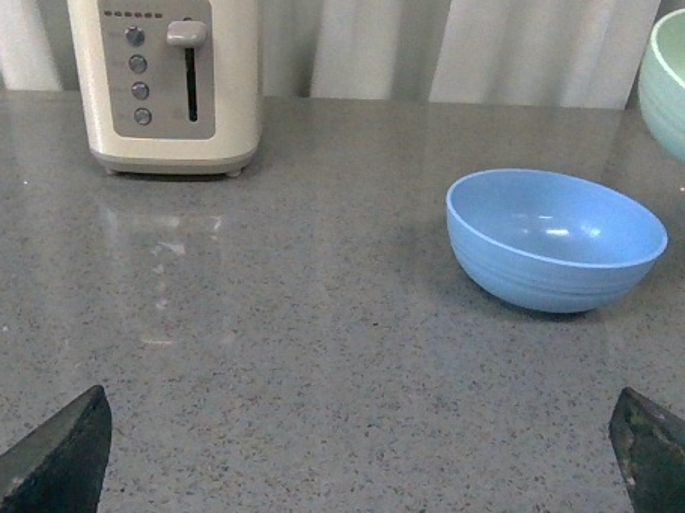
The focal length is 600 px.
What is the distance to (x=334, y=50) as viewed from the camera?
739mm

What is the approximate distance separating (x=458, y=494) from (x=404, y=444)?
1.33 inches

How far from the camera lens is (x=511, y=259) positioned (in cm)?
33.9

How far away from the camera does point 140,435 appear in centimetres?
27.0

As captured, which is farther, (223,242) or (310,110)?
(310,110)

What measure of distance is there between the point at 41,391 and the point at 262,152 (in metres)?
0.360

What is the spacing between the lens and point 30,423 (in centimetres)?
27.1

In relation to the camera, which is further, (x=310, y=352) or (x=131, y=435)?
(x=310, y=352)

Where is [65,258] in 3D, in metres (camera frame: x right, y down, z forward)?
(-0.192, 0.001, 0.403)

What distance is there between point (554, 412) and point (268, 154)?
0.383 meters

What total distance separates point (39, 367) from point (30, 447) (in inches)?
10.15

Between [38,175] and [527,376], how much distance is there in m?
0.440

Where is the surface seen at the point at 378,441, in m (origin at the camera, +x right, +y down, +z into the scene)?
(0.017, 0.087, 0.281)

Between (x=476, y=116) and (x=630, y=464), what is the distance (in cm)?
69.3

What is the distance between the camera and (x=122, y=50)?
45.3 cm

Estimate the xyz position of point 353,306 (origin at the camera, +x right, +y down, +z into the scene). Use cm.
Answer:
(0.6, 3.1, 37.6)

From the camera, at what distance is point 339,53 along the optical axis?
741 mm

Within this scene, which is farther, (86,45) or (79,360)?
(86,45)

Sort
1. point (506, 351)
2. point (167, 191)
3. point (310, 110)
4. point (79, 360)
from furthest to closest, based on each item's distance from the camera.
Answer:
point (310, 110) → point (167, 191) → point (506, 351) → point (79, 360)

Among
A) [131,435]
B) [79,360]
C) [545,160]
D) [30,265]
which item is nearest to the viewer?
[131,435]

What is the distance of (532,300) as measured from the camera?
0.356m

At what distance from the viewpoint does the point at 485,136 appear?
2.265 ft

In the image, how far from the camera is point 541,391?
320 mm
